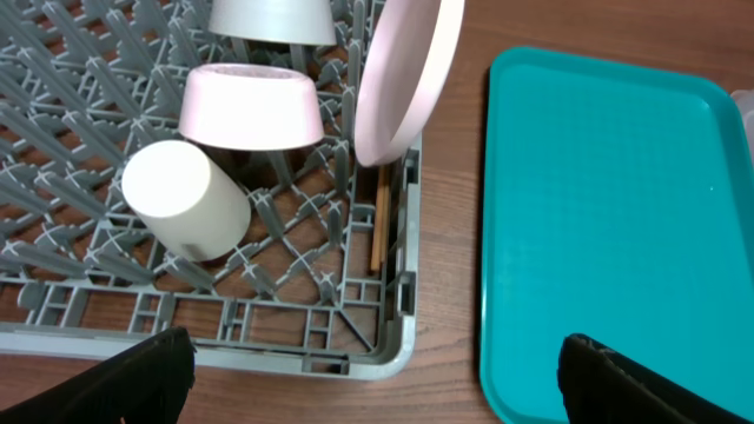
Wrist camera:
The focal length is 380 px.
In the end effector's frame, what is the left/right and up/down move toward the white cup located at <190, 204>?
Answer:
Left by 122 millimetres; down by 32 millimetres.
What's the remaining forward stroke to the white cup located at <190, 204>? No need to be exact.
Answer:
155 millimetres.
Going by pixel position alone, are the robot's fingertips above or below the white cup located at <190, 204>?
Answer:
Below.
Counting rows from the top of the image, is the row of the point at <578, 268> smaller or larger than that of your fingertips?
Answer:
Smaller.
